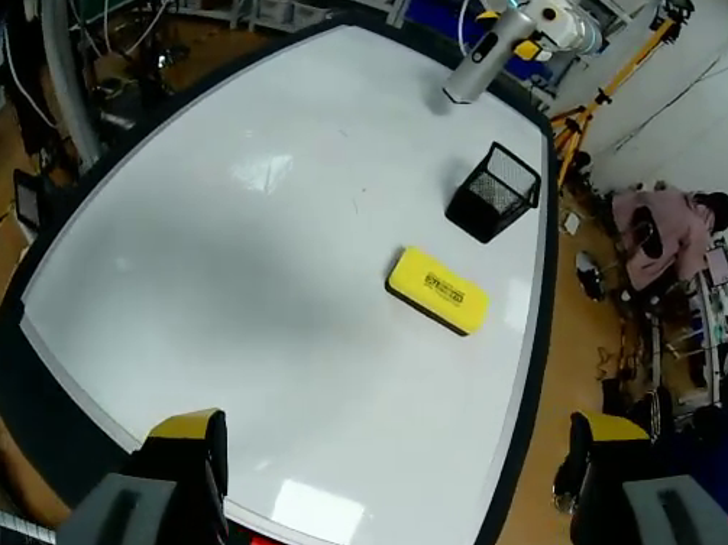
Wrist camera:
1. Please determine how far apart pixel (210, 386) and pixel (255, 71) are. Give it in cm. Leave out the unit.
48.5
2. Quick sanity check: pixel (534, 495) more than 50 cm out from the camera? (yes/no)
yes
3. Is distance camera to pixel (429, 448) smaller than 40 cm? (yes/no)
yes
4. Figure out whether pixel (226, 195) or pixel (255, 71) is nearer the camera.
pixel (226, 195)
5. How far away from the viewer does pixel (576, 236) sit in cm? Leave out the unit.
177.9
6. Depth estimate for pixel (210, 386), please. Give it in cm. Leave out the unit.
23.1
7. Judge whether pixel (572, 107) lies more than 80 cm away from the camera. (yes/no)
yes
